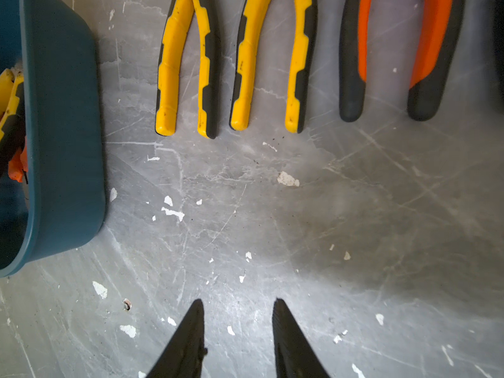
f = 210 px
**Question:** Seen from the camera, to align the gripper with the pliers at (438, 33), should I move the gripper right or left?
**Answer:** right

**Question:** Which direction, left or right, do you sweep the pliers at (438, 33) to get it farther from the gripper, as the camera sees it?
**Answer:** right

